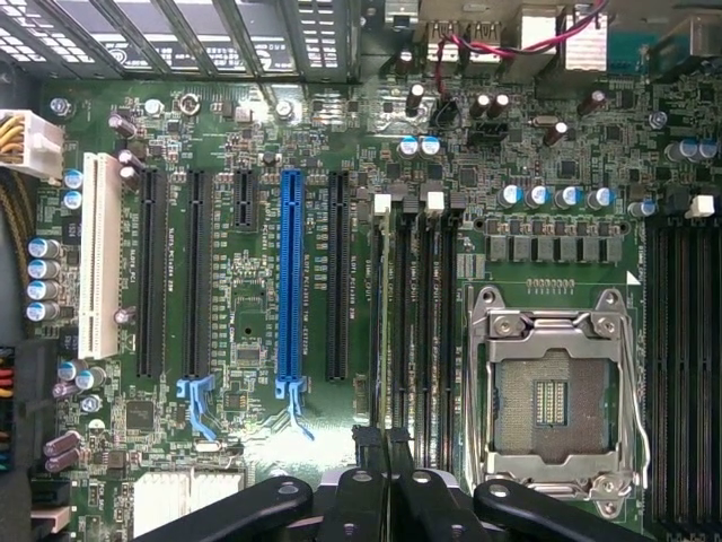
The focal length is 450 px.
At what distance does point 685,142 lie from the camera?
0.20 meters

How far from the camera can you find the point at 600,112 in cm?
20.2

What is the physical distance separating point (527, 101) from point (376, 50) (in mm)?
72

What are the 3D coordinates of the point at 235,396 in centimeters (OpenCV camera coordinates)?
(-5.5, 5.3, 19.6)

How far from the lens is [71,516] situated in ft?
0.64

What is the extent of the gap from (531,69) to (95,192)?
0.627 ft

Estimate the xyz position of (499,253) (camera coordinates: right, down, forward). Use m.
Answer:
(0.062, -0.010, 0.196)

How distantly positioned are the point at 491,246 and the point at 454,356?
0.168 ft

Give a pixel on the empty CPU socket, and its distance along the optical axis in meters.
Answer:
(553,396), 0.196 meters

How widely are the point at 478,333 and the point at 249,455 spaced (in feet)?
0.38

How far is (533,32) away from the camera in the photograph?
0.17m

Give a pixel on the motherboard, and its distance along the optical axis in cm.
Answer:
[261, 124], 19.9 cm

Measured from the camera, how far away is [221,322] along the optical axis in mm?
196

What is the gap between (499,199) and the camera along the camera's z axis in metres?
0.20

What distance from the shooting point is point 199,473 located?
19.1 centimetres

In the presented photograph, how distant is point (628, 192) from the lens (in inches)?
7.87
